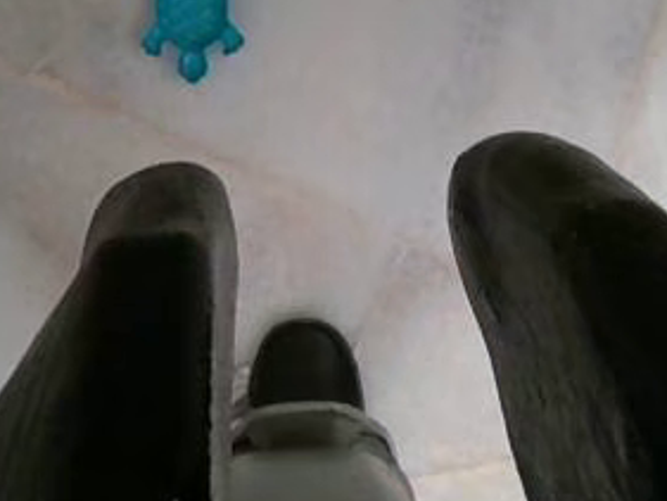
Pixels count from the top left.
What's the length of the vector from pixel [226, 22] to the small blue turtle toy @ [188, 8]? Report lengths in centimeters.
~2.6 cm.

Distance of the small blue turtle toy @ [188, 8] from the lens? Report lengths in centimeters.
~59.9 cm.

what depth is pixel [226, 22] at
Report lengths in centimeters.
~60.6 cm.

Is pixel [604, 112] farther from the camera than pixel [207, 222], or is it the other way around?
Pixel [604, 112].

